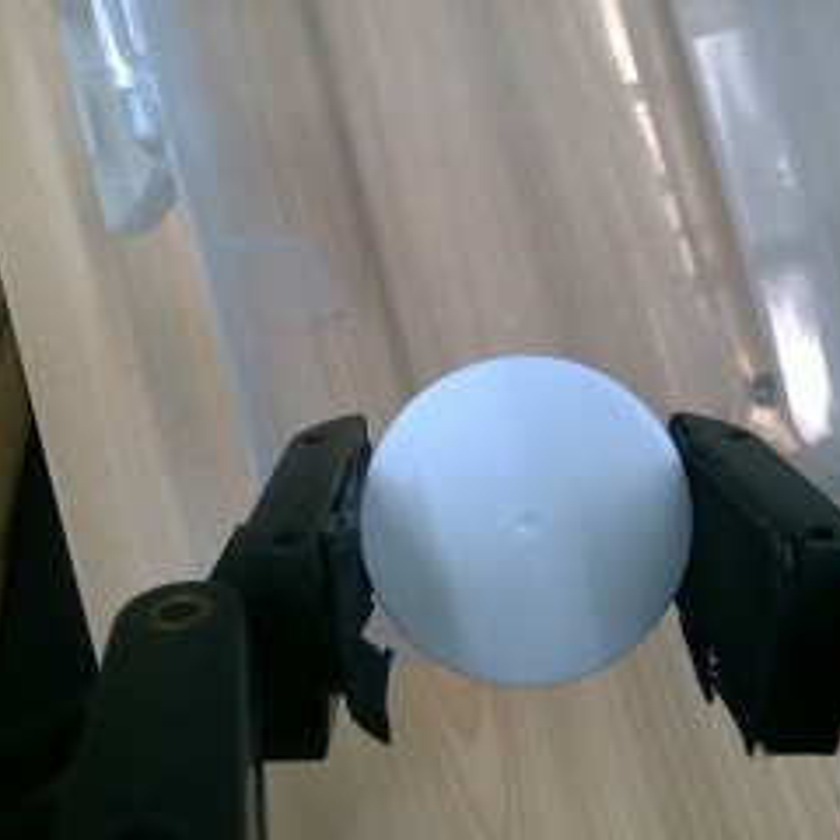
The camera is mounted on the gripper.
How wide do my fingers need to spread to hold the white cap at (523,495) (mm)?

Looks like 39 mm.

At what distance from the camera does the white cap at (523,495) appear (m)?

The camera is 0.088 m from the white cap at (523,495).

